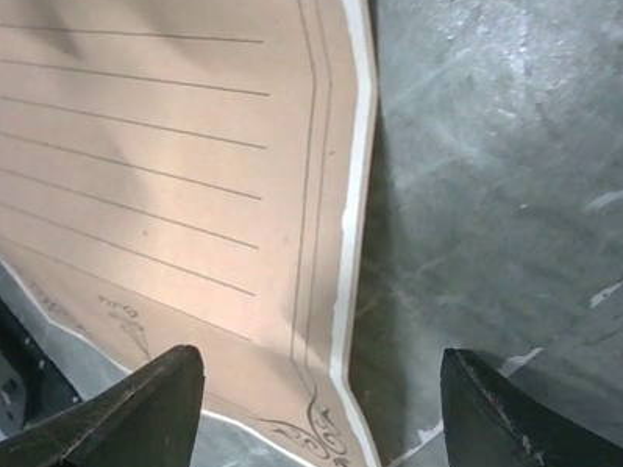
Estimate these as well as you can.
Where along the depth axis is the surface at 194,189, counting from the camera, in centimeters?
The surface at 194,189 sits about 19.1 centimeters away.
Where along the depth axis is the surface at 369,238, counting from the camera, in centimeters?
The surface at 369,238 sits about 15.6 centimeters away.
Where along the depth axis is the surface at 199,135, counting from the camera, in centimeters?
The surface at 199,135 sits about 18.2 centimeters away.
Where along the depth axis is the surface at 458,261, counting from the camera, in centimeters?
The surface at 458,261 sits about 14.2 centimeters away.
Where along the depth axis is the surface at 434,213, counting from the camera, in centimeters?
The surface at 434,213 sits about 14.1 centimeters away.
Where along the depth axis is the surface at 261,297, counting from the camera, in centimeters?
The surface at 261,297 sits about 18.3 centimeters away.
